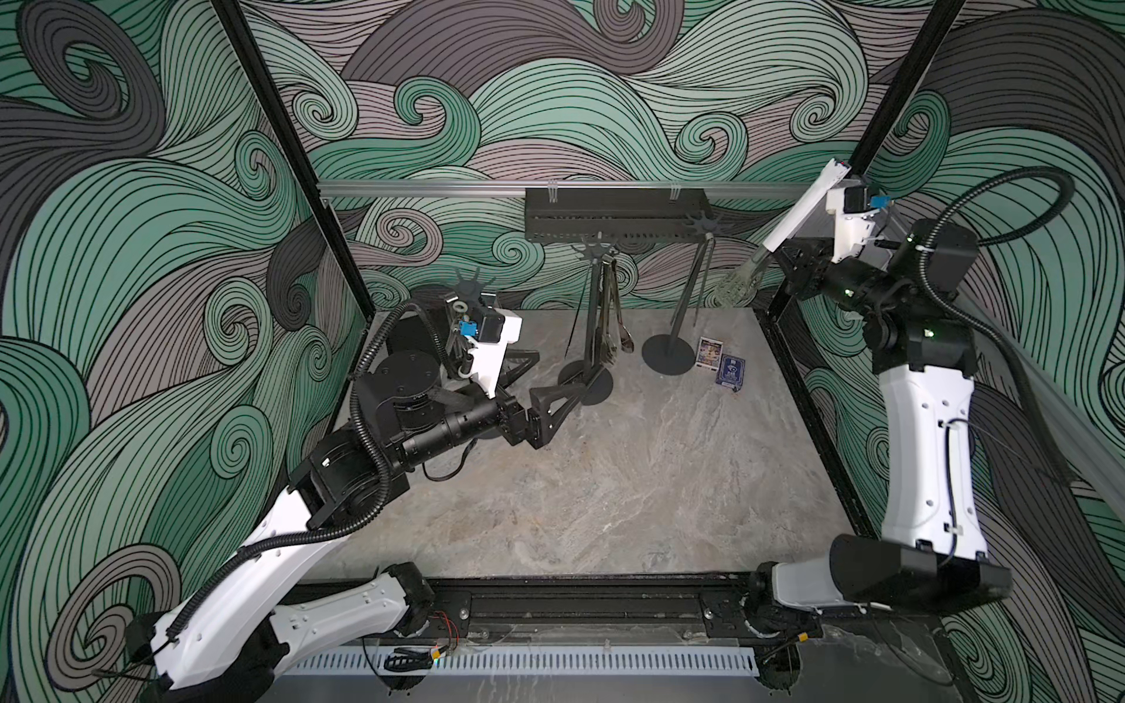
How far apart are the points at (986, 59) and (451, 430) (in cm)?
100.1
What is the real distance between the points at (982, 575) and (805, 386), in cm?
81.6
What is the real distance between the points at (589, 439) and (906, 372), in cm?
64.0
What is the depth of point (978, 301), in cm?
67.7
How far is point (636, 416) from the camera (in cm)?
101.8
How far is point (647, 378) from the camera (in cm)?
109.2
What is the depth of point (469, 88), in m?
0.834
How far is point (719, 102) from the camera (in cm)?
85.9
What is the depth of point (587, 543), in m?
0.832
